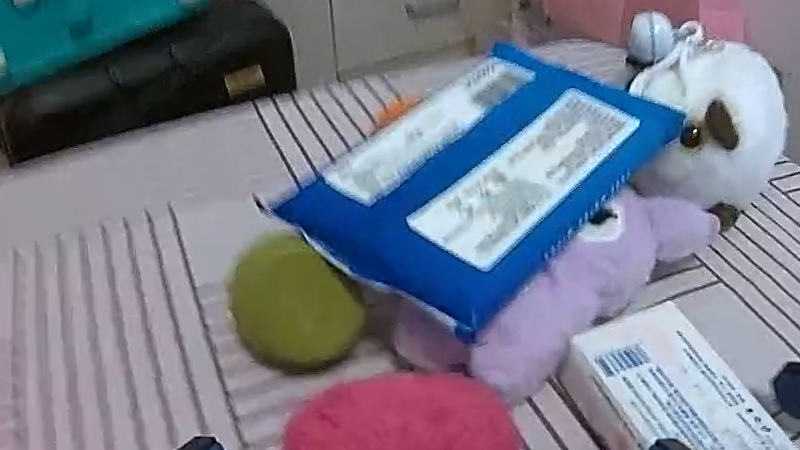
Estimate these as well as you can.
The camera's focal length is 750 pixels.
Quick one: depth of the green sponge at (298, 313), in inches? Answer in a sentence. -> Looking through the camera, the green sponge at (298, 313) is about 8.6 inches away.
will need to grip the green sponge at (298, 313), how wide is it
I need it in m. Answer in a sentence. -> Width-wise, the green sponge at (298, 313) comes in at 0.043 metres.
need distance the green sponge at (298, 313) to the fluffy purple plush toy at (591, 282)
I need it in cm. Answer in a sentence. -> The actual distance between the green sponge at (298, 313) and the fluffy purple plush toy at (591, 282) is close to 9.2 centimetres.
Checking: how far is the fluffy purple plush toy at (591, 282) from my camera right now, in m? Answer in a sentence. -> The depth of the fluffy purple plush toy at (591, 282) is 0.234 metres.
